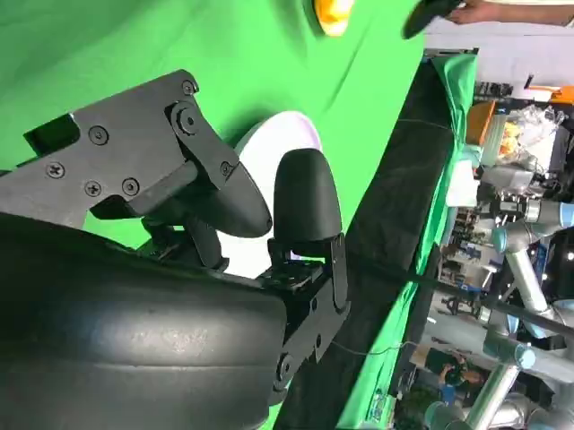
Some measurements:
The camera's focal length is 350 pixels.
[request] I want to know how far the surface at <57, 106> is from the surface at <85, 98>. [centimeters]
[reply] 1.4
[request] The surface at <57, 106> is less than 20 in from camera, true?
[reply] Yes
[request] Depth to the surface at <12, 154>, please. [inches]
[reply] 6.1
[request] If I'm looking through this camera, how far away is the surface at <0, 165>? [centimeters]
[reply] 15.2
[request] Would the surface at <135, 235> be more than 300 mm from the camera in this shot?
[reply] No
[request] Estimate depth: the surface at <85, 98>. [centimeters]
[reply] 17.7
